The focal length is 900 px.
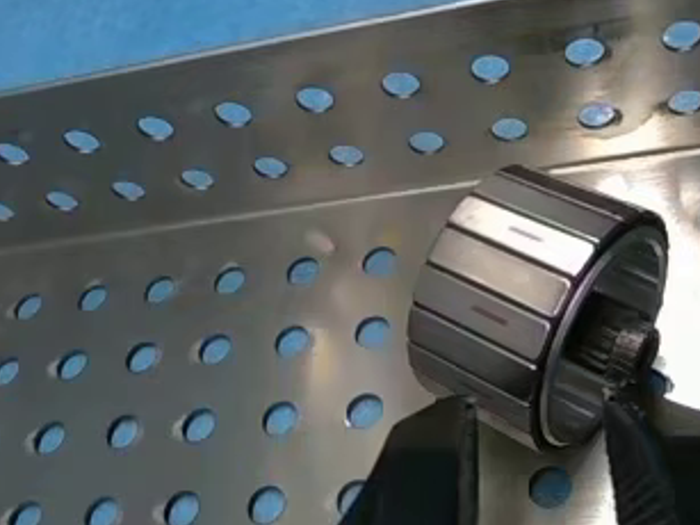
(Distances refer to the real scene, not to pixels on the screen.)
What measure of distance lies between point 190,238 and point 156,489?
51 millimetres

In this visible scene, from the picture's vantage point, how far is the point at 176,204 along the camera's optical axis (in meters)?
0.18

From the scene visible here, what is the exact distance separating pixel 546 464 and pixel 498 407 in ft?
0.07

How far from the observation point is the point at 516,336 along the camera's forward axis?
11.3cm

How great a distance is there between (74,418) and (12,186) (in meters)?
0.05

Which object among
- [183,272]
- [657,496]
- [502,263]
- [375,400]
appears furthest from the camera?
[183,272]

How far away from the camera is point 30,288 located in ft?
0.63

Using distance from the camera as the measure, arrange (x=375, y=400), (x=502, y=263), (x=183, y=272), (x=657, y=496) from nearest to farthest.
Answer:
(x=657, y=496)
(x=502, y=263)
(x=375, y=400)
(x=183, y=272)

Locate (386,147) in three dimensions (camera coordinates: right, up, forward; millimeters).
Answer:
(7, 21, 165)

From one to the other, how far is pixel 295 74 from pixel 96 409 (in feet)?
0.23

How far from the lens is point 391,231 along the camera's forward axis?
166mm

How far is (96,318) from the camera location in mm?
180

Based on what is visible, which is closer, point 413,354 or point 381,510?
point 381,510

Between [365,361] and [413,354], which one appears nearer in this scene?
[413,354]

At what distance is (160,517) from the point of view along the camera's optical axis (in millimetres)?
152

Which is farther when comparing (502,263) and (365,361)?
(365,361)

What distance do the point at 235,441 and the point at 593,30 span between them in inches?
3.57

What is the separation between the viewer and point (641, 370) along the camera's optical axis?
5.15 inches

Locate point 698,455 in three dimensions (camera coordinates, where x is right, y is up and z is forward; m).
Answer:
(0.031, -0.017, 0.076)

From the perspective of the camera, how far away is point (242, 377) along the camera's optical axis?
161mm

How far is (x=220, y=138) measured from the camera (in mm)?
170

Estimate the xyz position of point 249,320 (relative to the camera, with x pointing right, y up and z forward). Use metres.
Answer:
(-0.018, -0.011, 0.167)

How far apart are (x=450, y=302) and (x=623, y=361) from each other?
0.090 feet
